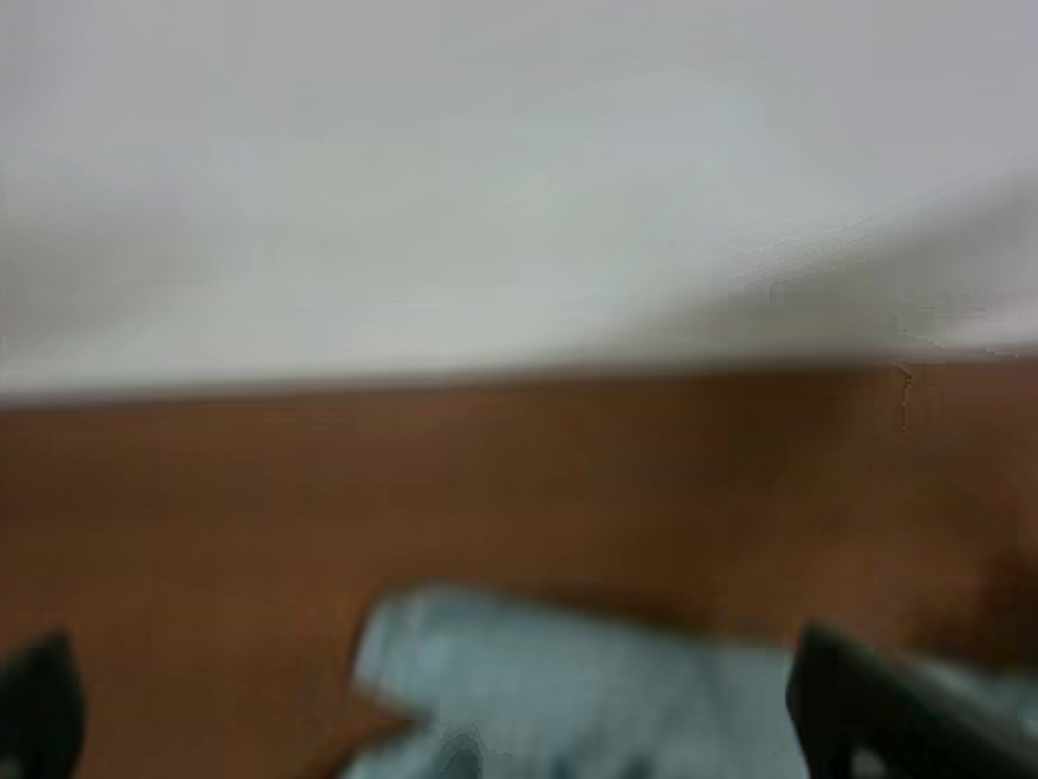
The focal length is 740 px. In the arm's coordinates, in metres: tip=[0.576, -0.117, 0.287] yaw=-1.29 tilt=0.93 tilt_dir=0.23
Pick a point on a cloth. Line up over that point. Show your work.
Cloth: at (587, 712)
Where the gripper would land: (393, 750)
Gap right in the picture ≈ 0.096 m
Gap up in the picture ≈ 0.018 m
Picture right, in the arm's axes = (cos(yaw), sin(yaw)) = (cos(-1.29), sin(-1.29)) = (0.277, -0.961)
Picture up, in the arm's axes = (-sin(yaw), cos(yaw)) = (0.961, 0.277)
Move = gap right * picture right + gap up * picture up = 0.096 * (0.277, -0.961) + 0.018 * (0.961, 0.277) = (0.044, -0.087) m
Goal = tip + move = (0.576, -0.117) + (0.044, -0.087) = (0.620, -0.204) m
Distance to move = sqrt(0.044^2 + (-0.087)^2) = 0.097 m
Already lined up (within 0.02 m)? 0.097 >= 0.02, so no
